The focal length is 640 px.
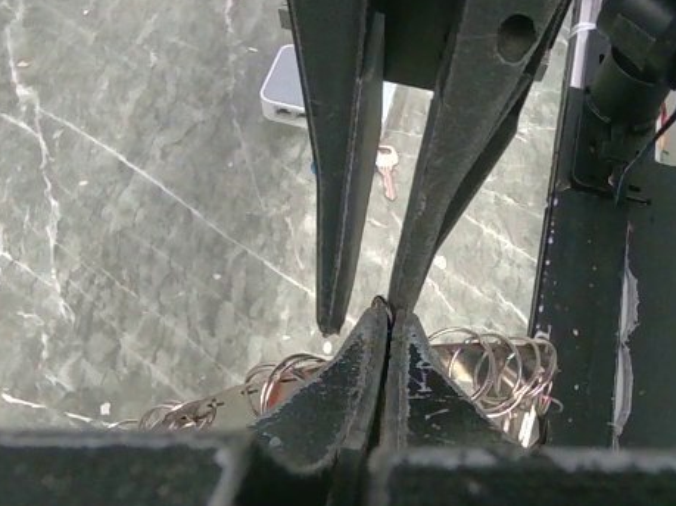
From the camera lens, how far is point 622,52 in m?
0.46

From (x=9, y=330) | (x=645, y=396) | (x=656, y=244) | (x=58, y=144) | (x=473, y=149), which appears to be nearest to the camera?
(x=473, y=149)

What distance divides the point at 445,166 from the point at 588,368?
0.34 metres

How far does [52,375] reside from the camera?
428 millimetres

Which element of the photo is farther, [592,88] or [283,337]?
[592,88]

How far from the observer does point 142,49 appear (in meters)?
0.57

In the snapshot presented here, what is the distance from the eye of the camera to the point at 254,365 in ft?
1.41

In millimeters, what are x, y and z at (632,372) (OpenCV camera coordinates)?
(206, 84, 422)

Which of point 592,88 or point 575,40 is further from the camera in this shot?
point 575,40

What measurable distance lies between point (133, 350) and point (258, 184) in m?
0.15

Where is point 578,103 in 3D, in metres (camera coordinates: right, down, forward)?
(0.216, -0.135, 0.549)

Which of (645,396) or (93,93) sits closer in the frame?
(645,396)

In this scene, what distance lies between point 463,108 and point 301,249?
35.0 cm

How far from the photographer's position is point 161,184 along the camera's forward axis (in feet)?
1.65

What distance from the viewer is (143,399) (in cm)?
42.0

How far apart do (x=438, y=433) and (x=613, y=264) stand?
1.441 ft

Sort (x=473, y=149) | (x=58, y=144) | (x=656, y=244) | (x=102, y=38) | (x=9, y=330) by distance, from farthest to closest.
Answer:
1. (x=102, y=38)
2. (x=58, y=144)
3. (x=656, y=244)
4. (x=9, y=330)
5. (x=473, y=149)

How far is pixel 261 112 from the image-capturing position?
542 millimetres

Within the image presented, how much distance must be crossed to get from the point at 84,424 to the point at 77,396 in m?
0.02

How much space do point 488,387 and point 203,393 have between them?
0.606 ft

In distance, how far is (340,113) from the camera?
137 mm

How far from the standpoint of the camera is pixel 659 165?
0.52 meters

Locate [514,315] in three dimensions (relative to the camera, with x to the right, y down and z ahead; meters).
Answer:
(0.129, 0.045, 0.451)
